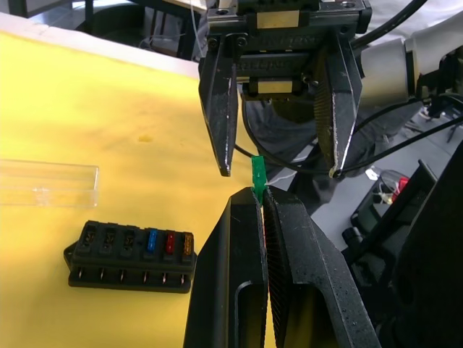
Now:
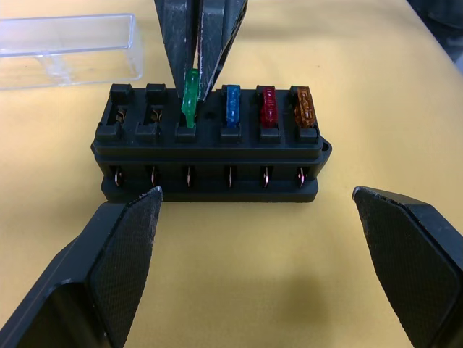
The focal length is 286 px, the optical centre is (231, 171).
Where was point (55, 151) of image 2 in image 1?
[35, 253]
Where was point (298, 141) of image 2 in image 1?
[181, 262]
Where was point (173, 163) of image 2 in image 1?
[116, 268]
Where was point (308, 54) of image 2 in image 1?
[201, 200]
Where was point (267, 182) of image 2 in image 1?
[164, 281]
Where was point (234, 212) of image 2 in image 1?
[144, 297]
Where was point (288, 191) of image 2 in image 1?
[175, 287]
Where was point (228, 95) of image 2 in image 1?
[150, 234]
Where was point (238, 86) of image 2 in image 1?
[156, 229]
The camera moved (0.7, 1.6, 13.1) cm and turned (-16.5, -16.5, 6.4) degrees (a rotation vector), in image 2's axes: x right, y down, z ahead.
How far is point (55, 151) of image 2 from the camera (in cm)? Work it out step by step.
In image 1: (35, 253)
Lens distortion: small
Corrected for the turn = (35, 253) rotated by (16.5, 16.5, -6.4) degrees = (148, 177)
Parallax in x = 148 - 55 = 93 px
Pixels from centre = 148 - 231 = -83 px
Depth = (focal length · move right - pixels from centre · move ahead) / parallax = (286 · 0.7 - (-83) · 13.1) / 93 = (200.2 - (-1087.3)) / 93 = 1287.5 / 93 = 13.8 cm
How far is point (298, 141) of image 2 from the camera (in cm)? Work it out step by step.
In image 1: (181, 262)
Lens distortion: small
Corrected for the turn = (181, 262) rotated by (16.5, 16.5, -6.4) degrees = (270, 176)
Parallax in y = 176 - 141 = 35 px
Pixels from centre = 176 - 171 = 5 px
Depth = (focal length · move down - pixels from centre · move ahead) / parallax = (286 · 1.6 - 5 · 13.1) / 35 = (457.6 - 65.5) / 35 = 392.1 / 35 = 11.2 cm
